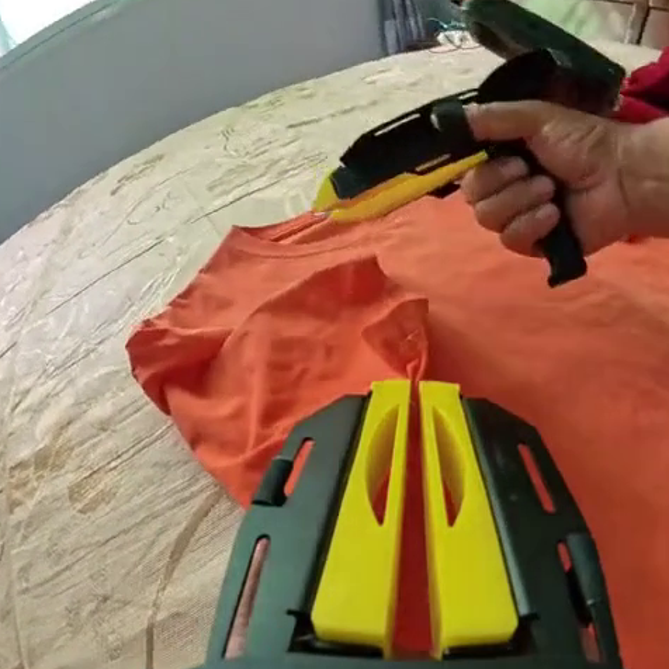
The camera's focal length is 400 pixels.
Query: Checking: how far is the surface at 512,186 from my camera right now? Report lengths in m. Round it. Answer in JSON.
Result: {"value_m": 0.20}
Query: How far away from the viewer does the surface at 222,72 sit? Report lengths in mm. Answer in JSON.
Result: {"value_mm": 1878}
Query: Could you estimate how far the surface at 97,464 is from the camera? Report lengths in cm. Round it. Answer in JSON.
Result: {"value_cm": 35}
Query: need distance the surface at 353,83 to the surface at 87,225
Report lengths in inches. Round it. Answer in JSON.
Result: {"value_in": 35}
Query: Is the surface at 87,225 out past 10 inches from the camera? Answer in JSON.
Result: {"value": true}
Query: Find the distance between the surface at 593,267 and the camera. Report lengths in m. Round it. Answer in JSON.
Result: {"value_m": 0.34}
